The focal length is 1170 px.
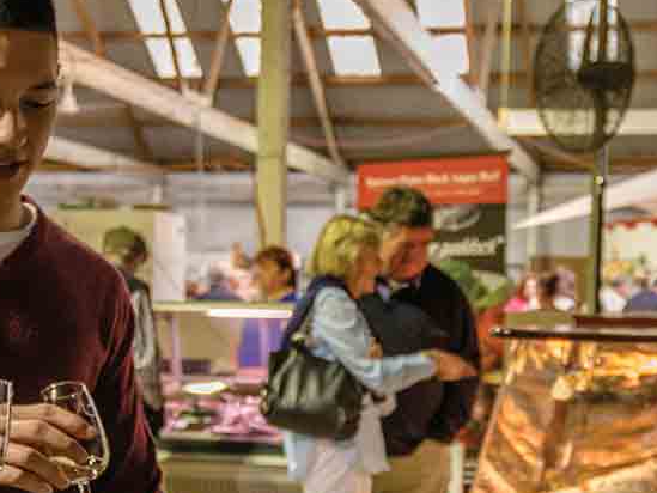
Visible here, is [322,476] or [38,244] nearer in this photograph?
[38,244]

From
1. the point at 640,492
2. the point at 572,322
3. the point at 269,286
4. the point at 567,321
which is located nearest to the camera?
the point at 640,492

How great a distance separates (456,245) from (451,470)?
2.92m

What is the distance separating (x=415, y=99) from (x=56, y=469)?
17.4 metres

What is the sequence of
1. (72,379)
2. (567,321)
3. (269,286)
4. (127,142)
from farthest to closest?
(127,142) → (269,286) → (567,321) → (72,379)

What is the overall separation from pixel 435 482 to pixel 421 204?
1.25 m

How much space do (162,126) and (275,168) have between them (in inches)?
469

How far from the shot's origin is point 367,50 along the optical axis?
1761cm

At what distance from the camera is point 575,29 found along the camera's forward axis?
391cm

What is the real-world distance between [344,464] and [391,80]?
548 inches

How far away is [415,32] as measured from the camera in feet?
40.2

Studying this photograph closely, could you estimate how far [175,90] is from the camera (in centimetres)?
1726

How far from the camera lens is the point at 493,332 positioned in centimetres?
240

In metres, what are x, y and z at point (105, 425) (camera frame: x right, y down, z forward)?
(-0.37, 0.30, 1.92)

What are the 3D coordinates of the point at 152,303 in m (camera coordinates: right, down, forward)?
(-0.91, 0.30, 6.07)

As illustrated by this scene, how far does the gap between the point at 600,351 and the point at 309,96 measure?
16.5 meters

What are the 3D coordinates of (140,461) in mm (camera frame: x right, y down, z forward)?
(-308, 355, 1916)

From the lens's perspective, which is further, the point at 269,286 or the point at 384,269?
the point at 269,286

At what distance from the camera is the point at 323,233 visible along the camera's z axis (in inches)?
189

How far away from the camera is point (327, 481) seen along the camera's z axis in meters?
4.63

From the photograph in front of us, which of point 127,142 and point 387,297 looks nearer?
point 387,297

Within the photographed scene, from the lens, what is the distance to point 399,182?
29.0 feet

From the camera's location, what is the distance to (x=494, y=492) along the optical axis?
8.16 ft
